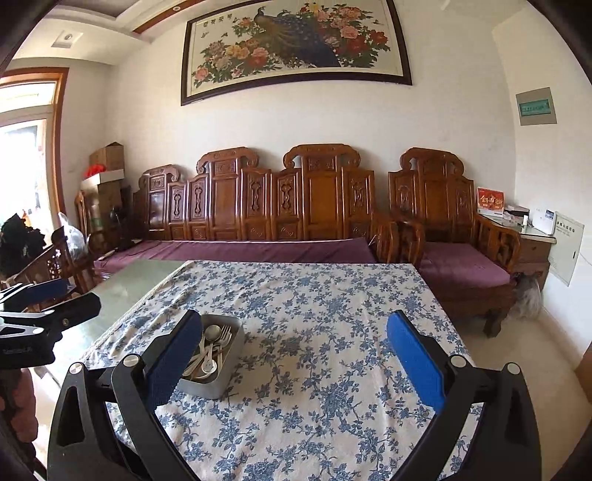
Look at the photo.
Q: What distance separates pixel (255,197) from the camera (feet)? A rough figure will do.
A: 5
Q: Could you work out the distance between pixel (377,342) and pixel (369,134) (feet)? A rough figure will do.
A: 5
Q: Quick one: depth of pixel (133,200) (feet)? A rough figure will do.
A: 6
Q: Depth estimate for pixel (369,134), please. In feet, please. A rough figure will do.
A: 4
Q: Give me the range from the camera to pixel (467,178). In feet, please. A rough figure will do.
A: 4
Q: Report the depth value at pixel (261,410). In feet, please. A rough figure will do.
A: 1
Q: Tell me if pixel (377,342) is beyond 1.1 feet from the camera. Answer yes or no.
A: yes
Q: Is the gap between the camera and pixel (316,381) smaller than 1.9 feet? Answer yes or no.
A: yes
